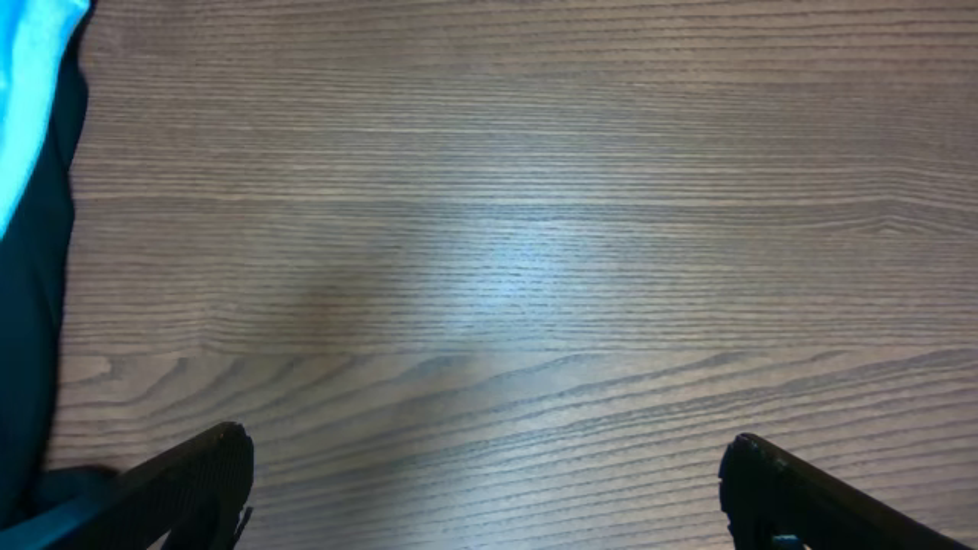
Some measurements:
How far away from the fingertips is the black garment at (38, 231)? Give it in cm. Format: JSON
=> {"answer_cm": 29.6}
